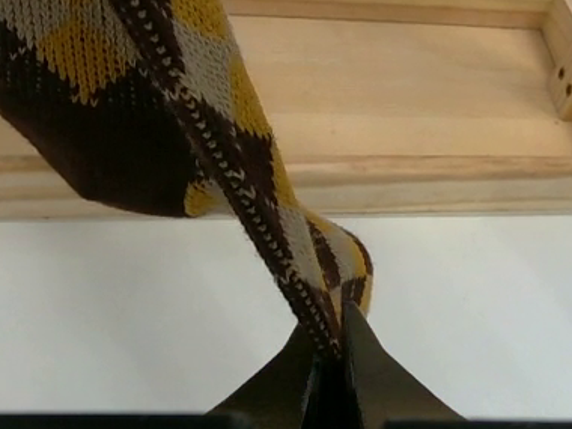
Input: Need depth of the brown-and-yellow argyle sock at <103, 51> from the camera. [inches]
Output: 5.1 in.
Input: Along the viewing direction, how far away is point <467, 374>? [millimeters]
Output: 365 mm.
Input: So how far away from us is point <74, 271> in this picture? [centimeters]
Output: 39.5 cm.
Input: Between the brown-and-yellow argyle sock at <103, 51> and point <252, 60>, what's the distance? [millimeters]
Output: 397 mm.
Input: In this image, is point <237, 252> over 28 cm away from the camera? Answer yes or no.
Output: Yes.
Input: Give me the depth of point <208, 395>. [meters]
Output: 0.351 m.
